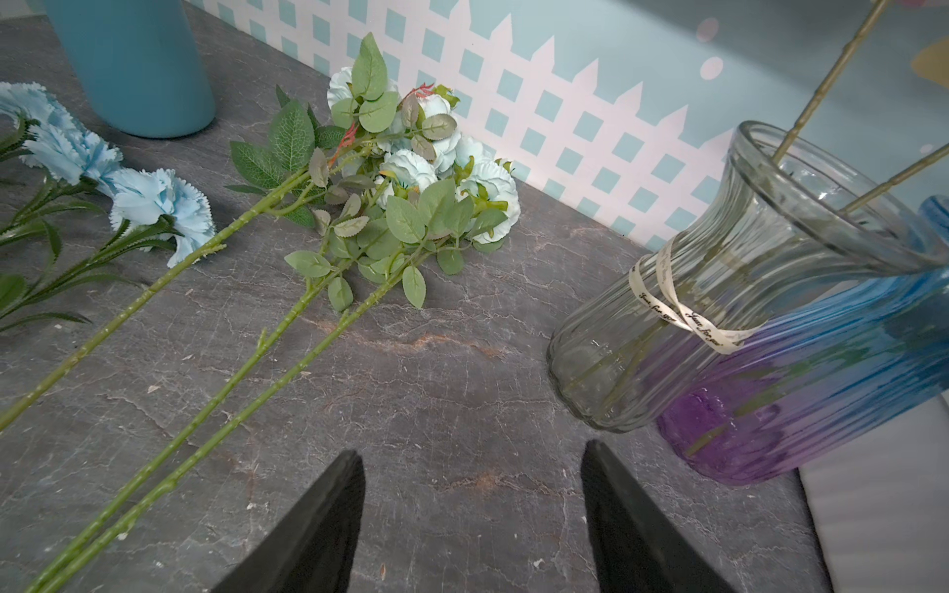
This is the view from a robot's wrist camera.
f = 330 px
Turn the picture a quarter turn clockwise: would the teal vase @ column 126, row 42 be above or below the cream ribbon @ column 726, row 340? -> above
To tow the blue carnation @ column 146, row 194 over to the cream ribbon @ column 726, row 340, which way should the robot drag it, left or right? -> right
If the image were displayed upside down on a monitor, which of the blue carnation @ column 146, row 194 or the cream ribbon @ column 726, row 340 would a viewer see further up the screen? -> the cream ribbon
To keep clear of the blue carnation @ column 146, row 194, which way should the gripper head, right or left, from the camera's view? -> right
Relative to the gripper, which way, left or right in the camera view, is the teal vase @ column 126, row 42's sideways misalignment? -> left
